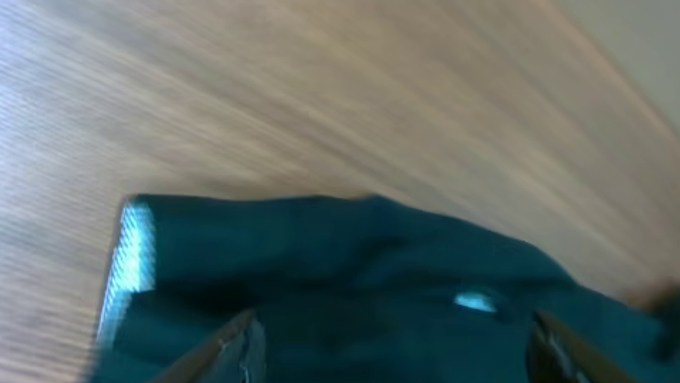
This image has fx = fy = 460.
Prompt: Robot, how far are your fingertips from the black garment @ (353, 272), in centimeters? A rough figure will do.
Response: Approx. 14cm

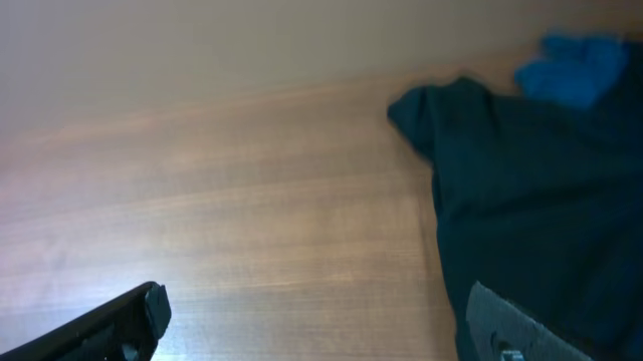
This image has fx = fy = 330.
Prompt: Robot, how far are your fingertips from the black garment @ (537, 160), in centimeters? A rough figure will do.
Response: Approx. 34cm

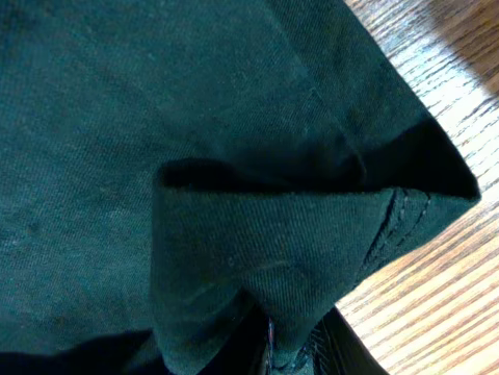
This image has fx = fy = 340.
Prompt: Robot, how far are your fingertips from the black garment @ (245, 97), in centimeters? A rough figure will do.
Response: Approx. 6cm

